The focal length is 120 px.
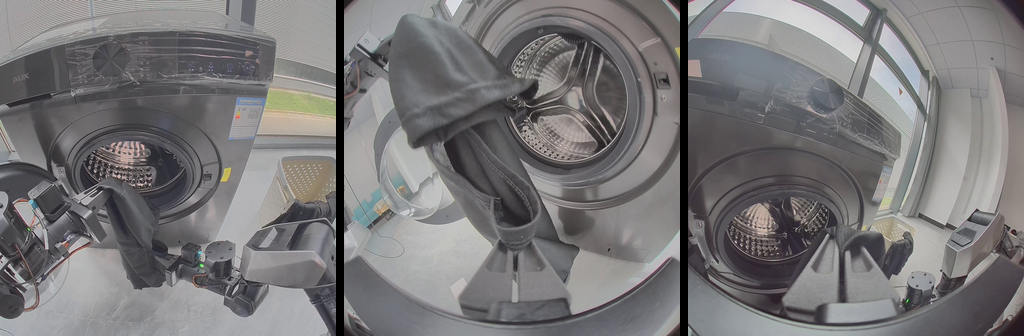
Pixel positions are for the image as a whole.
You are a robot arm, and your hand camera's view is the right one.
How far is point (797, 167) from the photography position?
0.601 feet

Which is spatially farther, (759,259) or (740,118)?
(759,259)

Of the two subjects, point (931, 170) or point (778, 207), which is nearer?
point (778, 207)

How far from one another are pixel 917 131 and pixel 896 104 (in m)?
0.773

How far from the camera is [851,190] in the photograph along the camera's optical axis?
11.21 inches

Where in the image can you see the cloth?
(859,237)

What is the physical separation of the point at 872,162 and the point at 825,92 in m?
0.199

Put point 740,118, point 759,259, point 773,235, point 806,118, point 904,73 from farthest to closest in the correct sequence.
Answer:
point 904,73 > point 773,235 > point 759,259 > point 806,118 > point 740,118

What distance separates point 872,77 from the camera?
3.405 ft

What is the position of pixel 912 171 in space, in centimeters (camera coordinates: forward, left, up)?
(195.3, -99.3, -5.4)

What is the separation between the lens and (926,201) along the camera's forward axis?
2028mm

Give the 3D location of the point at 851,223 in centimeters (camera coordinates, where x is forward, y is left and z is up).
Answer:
(33.3, 1.1, -17.1)

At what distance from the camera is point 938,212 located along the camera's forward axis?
1.874 meters

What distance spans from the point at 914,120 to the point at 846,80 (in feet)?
4.950

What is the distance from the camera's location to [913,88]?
61.31 inches

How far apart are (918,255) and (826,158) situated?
1.396 meters

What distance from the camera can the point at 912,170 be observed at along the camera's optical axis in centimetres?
195.2

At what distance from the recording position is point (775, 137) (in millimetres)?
142
